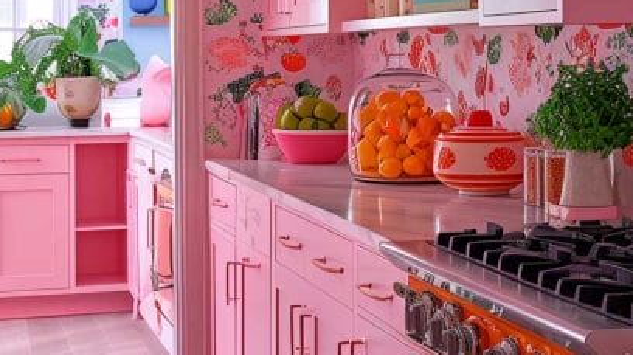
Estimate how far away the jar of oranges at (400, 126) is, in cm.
363.5
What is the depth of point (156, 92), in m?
6.65
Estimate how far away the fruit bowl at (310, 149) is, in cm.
428.1
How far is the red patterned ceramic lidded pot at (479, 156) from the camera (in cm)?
325.4
